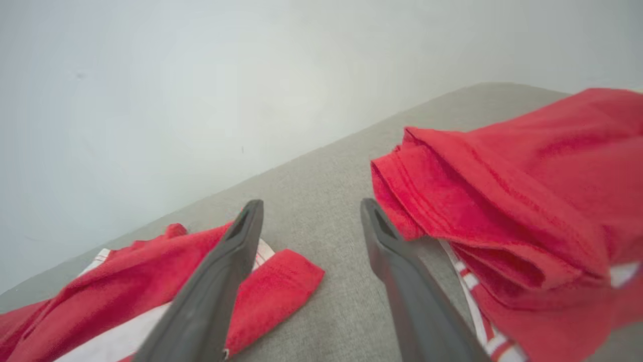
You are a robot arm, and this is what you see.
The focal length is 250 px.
Which has the larger depth value, point column 224, row 258 or point column 143, row 165?
Point column 143, row 165.

Which has the larger depth value, point column 314, row 167 or point column 261, row 284?
Point column 314, row 167.

Which has the larger depth value, point column 203, row 89 or point column 511, row 235?
Point column 203, row 89.

What depth does the camera see point column 541, row 229 at (mm)?
Roughly 106 mm.

Between point column 143, row 165 and point column 224, row 258, what's the distance (mm)?
Roughly 526 mm.

